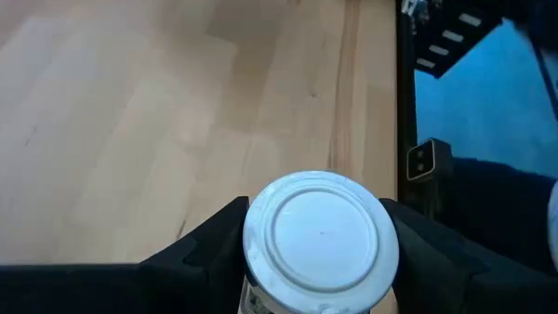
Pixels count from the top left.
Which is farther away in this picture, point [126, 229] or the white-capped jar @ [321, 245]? point [126, 229]
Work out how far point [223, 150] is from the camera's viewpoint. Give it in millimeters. approx. 333 mm
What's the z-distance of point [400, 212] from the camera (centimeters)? approx. 9.1 cm
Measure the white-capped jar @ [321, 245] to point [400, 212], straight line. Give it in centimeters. approx. 3.0 cm
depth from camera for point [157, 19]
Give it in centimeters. approx. 38.6 cm
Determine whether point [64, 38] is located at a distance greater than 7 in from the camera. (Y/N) Y
